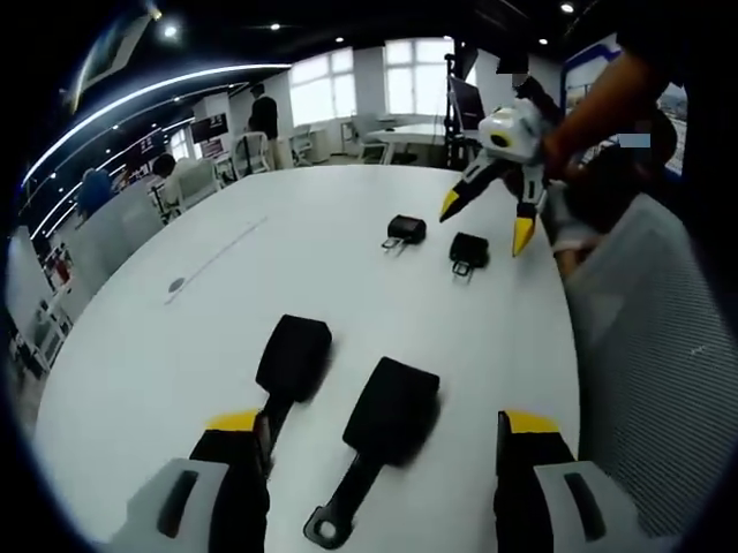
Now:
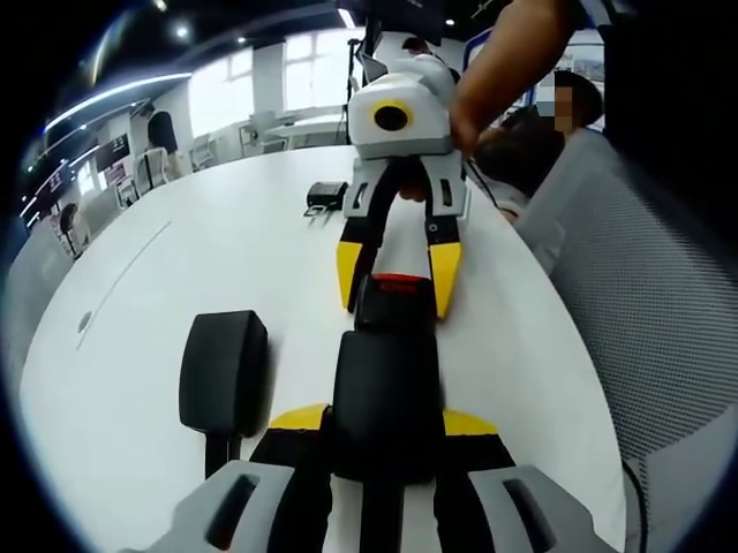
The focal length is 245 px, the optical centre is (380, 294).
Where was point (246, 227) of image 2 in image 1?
[334, 241]
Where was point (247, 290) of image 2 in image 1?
[326, 298]
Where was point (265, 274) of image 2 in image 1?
[343, 288]
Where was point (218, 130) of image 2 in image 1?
[319, 123]
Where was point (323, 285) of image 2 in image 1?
[384, 307]
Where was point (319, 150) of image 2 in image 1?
[412, 170]
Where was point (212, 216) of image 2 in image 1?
[306, 221]
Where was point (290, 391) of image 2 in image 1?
[337, 379]
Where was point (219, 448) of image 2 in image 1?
[275, 403]
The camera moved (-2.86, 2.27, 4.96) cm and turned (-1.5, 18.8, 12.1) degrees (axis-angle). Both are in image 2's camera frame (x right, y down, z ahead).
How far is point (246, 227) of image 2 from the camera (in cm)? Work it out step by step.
Same point in image 1: (334, 241)
Lens distortion: too large to triangulate
Depth by eye ≈ 26.5 cm
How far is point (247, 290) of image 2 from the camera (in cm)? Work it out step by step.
Same point in image 1: (326, 298)
Lens distortion: too large to triangulate
Depth by eye ≈ 18.8 cm
